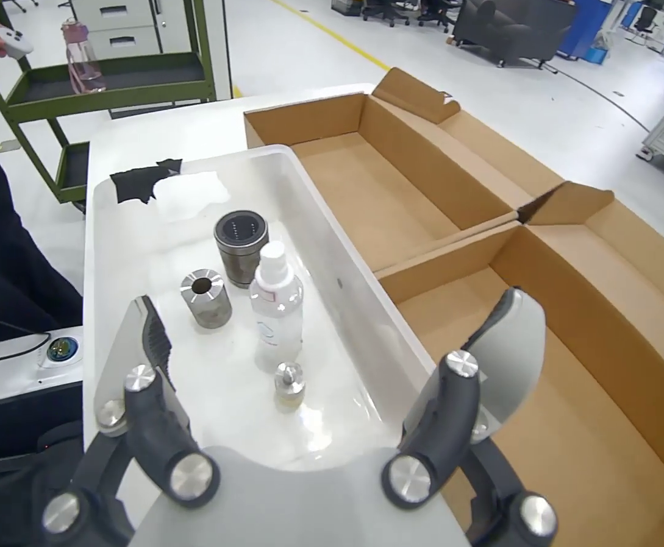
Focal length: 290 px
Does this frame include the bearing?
Yes
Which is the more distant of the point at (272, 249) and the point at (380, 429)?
The point at (380, 429)
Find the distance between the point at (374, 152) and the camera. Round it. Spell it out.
Nineteen inches
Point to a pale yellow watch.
Not found
